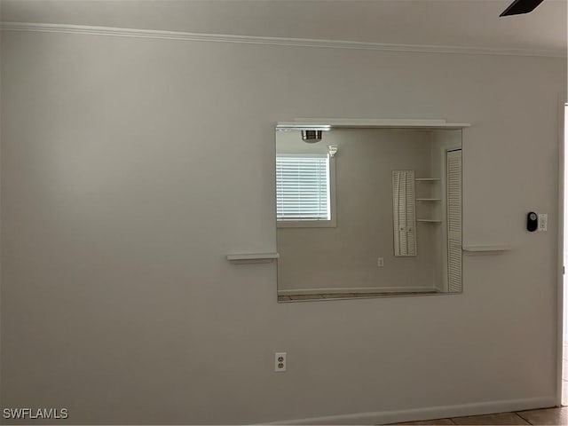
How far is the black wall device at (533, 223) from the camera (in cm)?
334.8
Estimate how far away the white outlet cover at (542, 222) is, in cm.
337.7
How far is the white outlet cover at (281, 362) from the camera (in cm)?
303.9
